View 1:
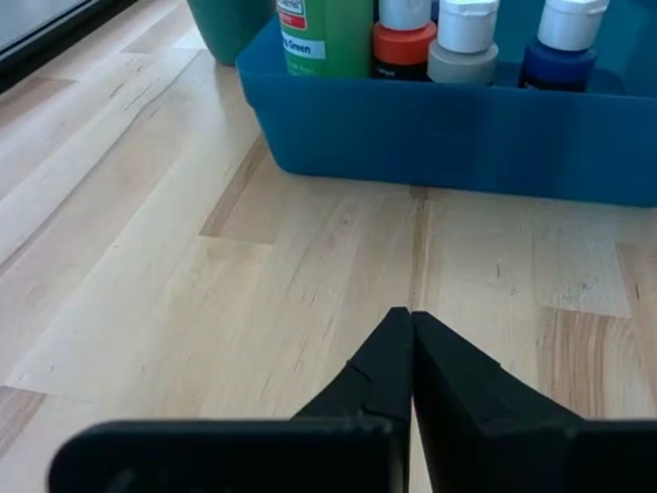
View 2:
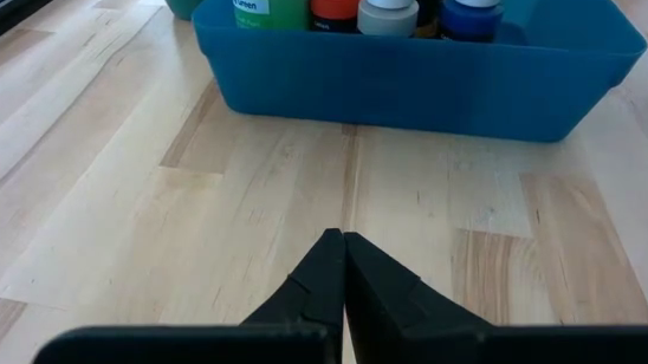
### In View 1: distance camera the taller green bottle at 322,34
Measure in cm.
21.4 cm

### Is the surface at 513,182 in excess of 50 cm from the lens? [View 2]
no

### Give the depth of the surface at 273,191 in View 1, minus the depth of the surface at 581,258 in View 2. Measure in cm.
7.3 cm

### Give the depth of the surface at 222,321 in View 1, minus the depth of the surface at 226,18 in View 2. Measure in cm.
-3.5 cm

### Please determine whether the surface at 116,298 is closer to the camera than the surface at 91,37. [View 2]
yes

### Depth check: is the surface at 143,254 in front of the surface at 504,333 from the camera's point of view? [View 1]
no

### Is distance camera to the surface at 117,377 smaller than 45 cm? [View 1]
yes

